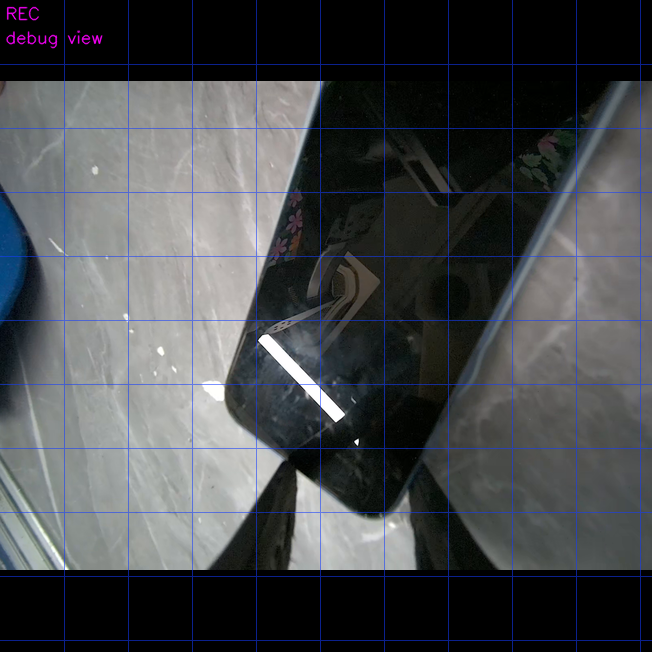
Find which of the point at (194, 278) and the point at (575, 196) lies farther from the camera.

the point at (194, 278)

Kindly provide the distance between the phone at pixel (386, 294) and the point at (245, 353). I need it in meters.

0.052 metres

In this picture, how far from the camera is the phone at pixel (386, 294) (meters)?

0.080 metres

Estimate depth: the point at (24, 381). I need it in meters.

0.202 metres

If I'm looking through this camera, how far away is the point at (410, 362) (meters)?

0.078 metres

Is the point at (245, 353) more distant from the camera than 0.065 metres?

yes

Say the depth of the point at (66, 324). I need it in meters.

0.174 metres

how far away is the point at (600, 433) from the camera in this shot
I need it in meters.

0.073 metres

